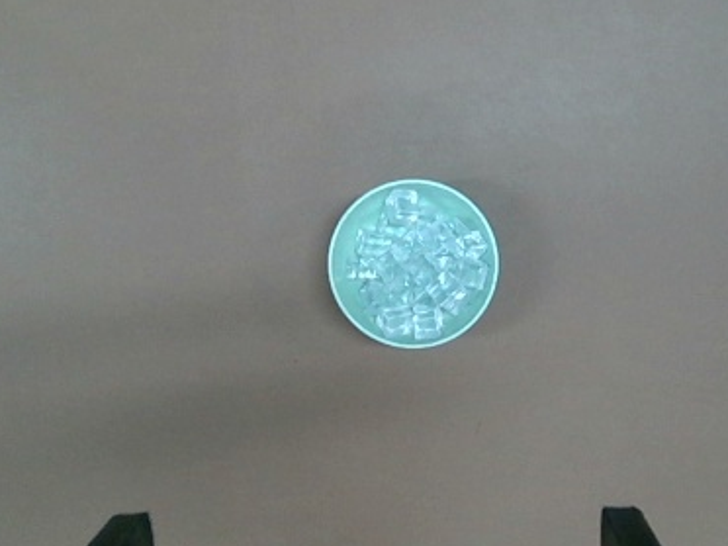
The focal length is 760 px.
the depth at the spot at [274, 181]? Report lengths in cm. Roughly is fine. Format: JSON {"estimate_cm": 65}
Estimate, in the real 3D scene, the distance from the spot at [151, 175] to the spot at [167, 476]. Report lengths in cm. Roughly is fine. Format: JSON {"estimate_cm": 27}
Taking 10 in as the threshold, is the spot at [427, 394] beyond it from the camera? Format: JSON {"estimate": true}
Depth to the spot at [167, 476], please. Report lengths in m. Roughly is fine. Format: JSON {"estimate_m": 0.69}
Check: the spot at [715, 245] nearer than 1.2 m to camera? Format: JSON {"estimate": true}
